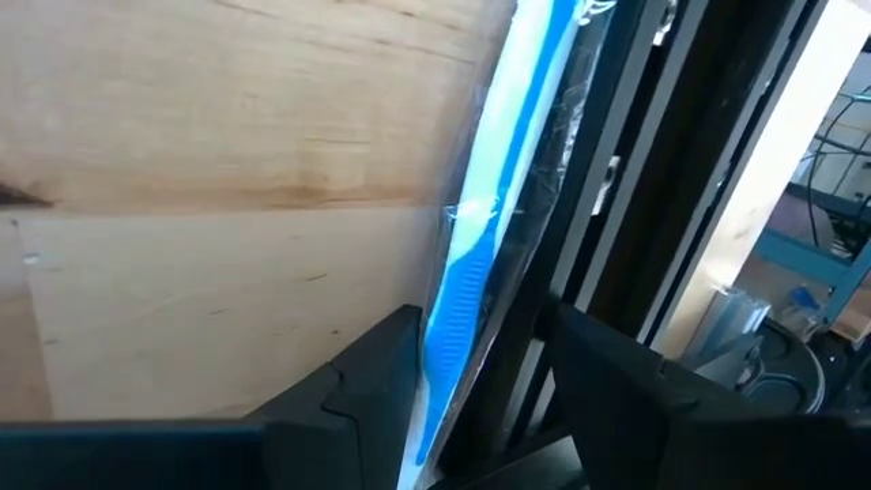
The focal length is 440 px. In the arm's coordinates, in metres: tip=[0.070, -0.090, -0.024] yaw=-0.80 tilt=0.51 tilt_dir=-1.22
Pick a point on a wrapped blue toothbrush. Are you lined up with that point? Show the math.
Wrapped blue toothbrush: pixel (470, 274)
Going straight down, the gripper lands at: (486, 318)
Offset right in the image ≈ -0.009 m
Offset up in the image ≈ 0.020 m
Image right, in the arm's axes = (cos(yaw), sin(yaw)) = (cos(-0.80), sin(-0.80)) = (0.697, -0.717)
Image up, in the arm's axes = (-sin(yaw), cos(yaw)) = (0.717, 0.697)
Move = offset right × image right + offset up × image up = -0.009 × (0.697, -0.717) + 0.020 × (0.717, 0.697) = (0.008, 0.020) m
Target = tip + move = (0.070, -0.090) + (0.008, 0.020) = (0.078, -0.070) m
Length of the move = √(0.008² + 0.020²) = 0.022 m
Lined up (within 0.02 m)? 0.022 ≥ 0.02, so no
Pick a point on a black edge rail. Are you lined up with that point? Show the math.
Black edge rail: pixel (599, 204)
Going straight down, the gripper lands at: (486, 318)
Offset right in the image ≈ 0.026 m
Offset up in the image ≈ 0.027 m
Image right, in the arm's axes = (cos(yaw), sin(yaw)) = (cos(-0.80), sin(-0.80)) = (0.697, -0.717)
Image up, in the arm's axes = (-sin(yaw), cos(yaw)) = (0.717, 0.697)
Move = offset right × image right + offset up × image up = 0.026 × (0.697, -0.717) + 0.027 × (0.717, 0.697) = (0.037, 0.000) m
Target = tip + move = (0.070, -0.090) + (0.037, 0.000) = (0.107, -0.090) m
Length of the move = √(0.037² + 0.000²) = 0.037 m
Lined up (within 0.02 m)? 0.037 ≥ 0.02, so no
